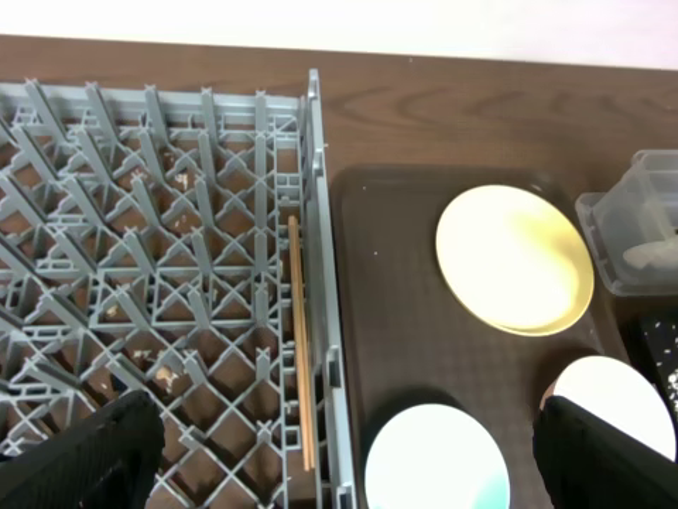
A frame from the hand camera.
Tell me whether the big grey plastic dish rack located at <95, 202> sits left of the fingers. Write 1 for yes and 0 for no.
1
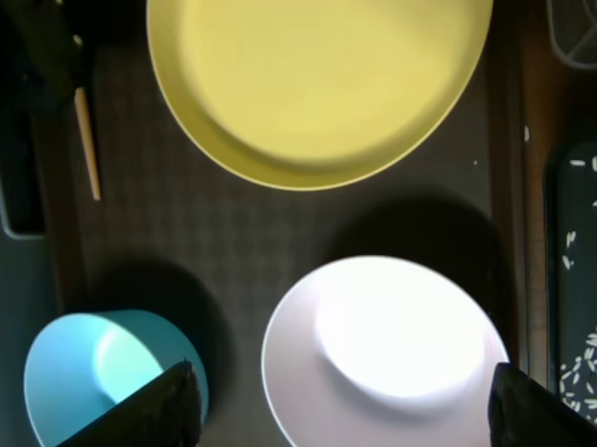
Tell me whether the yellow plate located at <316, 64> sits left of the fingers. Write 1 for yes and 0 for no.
1
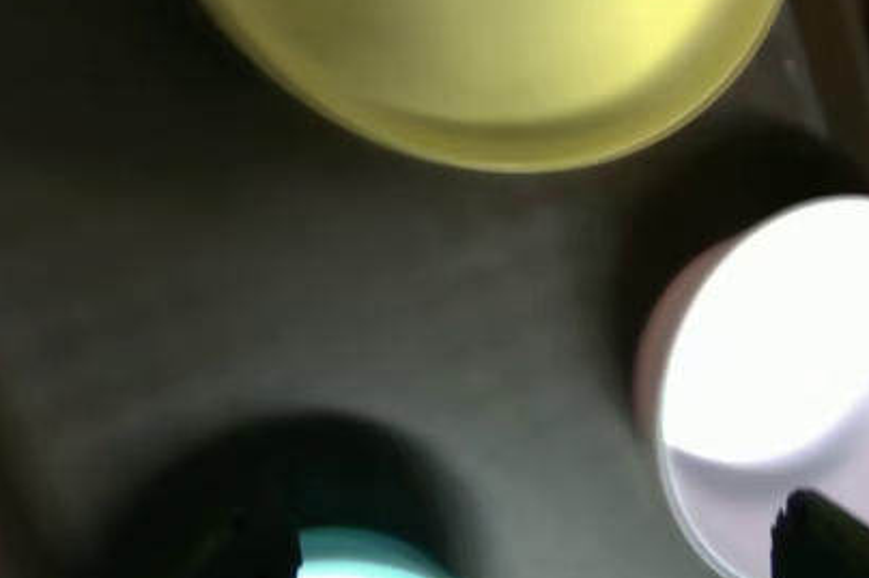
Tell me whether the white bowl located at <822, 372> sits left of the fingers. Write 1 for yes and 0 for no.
0
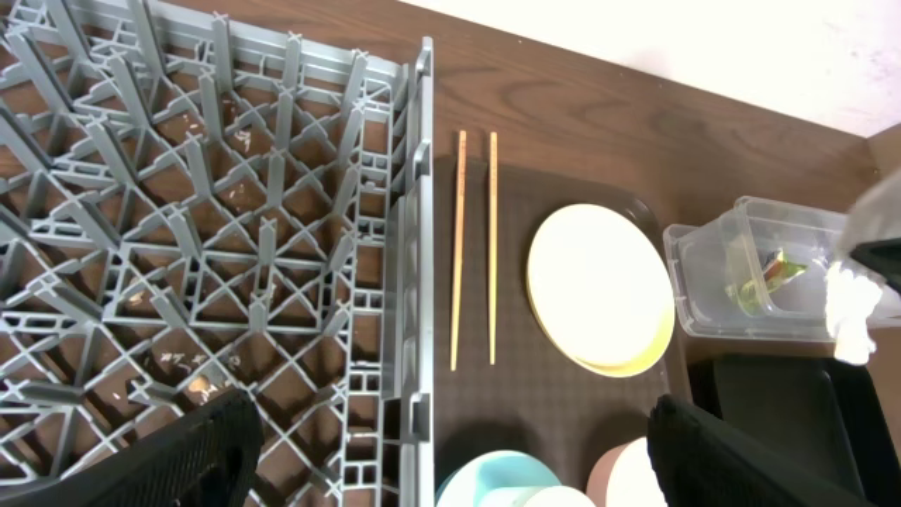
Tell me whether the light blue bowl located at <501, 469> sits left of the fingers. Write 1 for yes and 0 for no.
0
